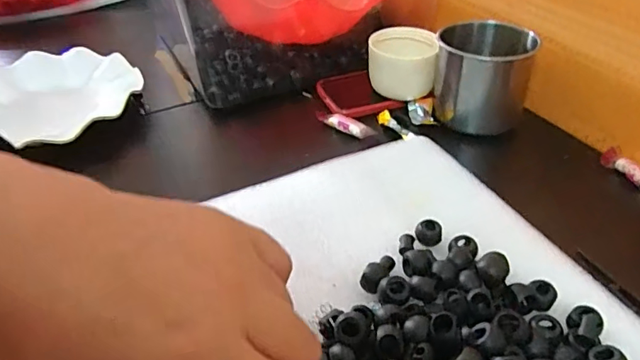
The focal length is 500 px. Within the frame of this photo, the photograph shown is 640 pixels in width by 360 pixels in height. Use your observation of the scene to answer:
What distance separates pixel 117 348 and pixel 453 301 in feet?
0.573

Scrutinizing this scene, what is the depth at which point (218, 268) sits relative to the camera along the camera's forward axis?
16.4cm

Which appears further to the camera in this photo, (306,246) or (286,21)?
(286,21)

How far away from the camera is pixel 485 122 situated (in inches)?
17.17

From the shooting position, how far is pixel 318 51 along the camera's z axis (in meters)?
0.544

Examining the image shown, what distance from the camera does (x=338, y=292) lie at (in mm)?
298

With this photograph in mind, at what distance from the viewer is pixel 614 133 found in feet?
1.317

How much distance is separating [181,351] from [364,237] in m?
0.197

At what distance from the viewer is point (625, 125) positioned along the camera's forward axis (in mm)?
392

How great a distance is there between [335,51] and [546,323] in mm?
365

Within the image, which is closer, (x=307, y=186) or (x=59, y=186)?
(x=59, y=186)

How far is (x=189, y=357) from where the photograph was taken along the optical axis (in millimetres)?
145

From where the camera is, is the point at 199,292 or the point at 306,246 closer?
the point at 199,292

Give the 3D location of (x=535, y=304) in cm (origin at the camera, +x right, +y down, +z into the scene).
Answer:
(12.0, 6.9, 27.3)

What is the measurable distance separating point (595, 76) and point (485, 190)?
0.485 ft

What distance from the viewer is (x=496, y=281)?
0.280 metres

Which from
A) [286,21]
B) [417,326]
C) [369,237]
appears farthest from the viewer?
[286,21]

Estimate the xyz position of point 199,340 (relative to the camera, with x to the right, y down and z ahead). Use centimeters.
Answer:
(-3.5, 4.7, 14.8)

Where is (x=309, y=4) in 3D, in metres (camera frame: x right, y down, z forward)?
(-0.010, -0.181, 0.510)

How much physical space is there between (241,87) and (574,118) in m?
0.307

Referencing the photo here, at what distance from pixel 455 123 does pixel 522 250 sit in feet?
0.518

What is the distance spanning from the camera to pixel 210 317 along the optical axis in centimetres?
15.3

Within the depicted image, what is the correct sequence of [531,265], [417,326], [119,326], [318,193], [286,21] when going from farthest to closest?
[286,21], [318,193], [531,265], [417,326], [119,326]
